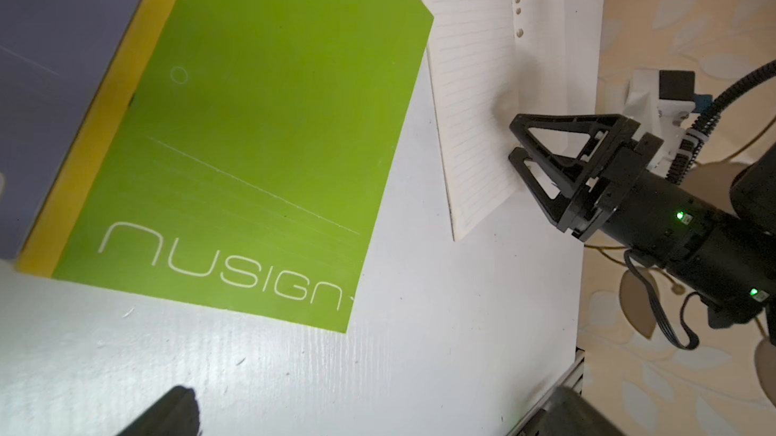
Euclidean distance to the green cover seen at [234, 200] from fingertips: 11.1 centimeters
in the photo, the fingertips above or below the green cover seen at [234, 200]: below
